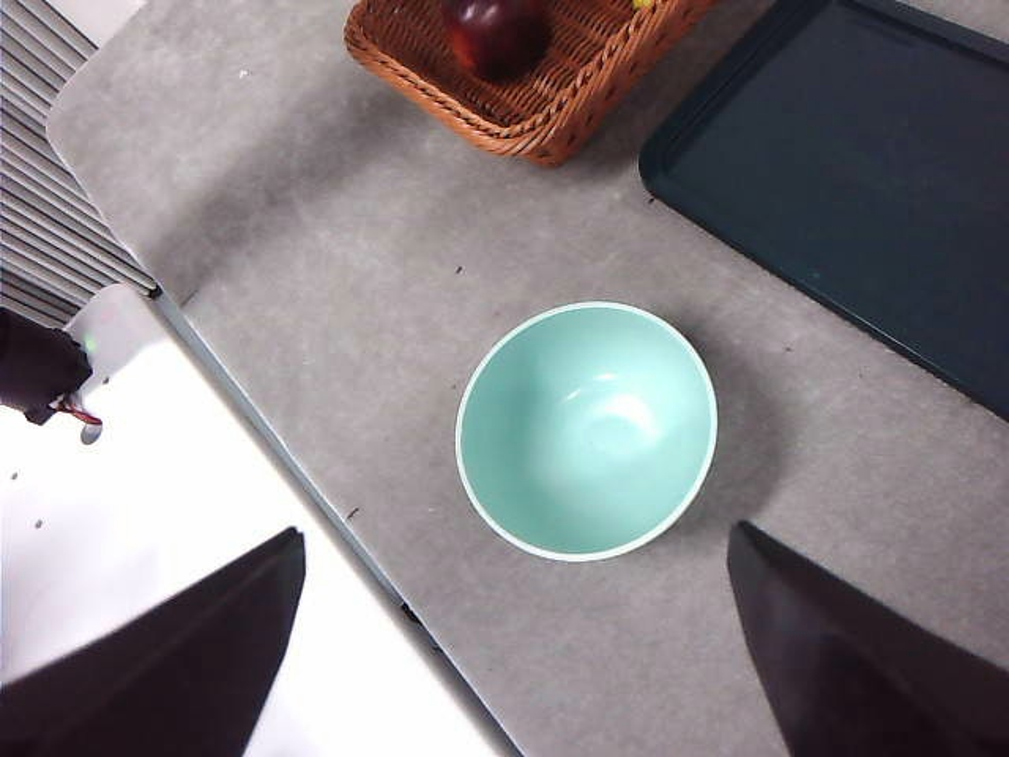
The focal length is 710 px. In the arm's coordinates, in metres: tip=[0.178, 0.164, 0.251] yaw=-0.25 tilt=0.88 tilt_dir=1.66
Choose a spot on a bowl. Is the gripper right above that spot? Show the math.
Bowl: pixel (587, 429)
Going straight down, the gripper lands at: (707, 653)
Error right in the image ≈ -0.048 m
Error up in the image ≈ 0.108 m
Image right, in the arm's axes = (cos(yaw), sin(yaw)) = (cos(-0.25), sin(-0.25)) = (0.969, -0.247)
Image up, in the arm's axes = (-sin(yaw), cos(yaw)) = (0.247, 0.969)
Move = error right × image right + error up × image up = -0.048 × (0.969, -0.247) + 0.108 × (0.247, 0.969) = (-0.020, 0.117) m
New position = tip + move = (0.178, 0.164) + (-0.020, 0.117) = (0.158, 0.281) m
Length of the move = √((-0.020)² + 0.117²) = 0.119 m
Lined up (within 0.02 m)? 0.119 ≥ 0.02, so no
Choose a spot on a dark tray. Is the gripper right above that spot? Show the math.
Dark tray: pixel (860, 174)
Going straight down, the gripper lands at: (707, 653)
Error right in the image ≈ 0.102 m
Error up in the image ≈ 0.227 m
Image right, in the arm's axes = (cos(yaw), sin(yaw)) = (cos(-0.25), sin(-0.25)) = (0.969, -0.247)
Image up, in the arm's axes = (-sin(yaw), cos(yaw)) = (0.247, 0.969)
Move = error right × image right + error up × image up = 0.102 × (0.969, -0.247) + 0.227 × (0.247, 0.969) = (0.155, 0.195) m
New position = tip + move = (0.178, 0.164) + (0.155, 0.195) = (0.333, 0.359) m
Length of the move = √(0.155² + 0.195²) = 0.249 m
Lined up (within 0.02 m)? 0.249 ≥ 0.02, so no
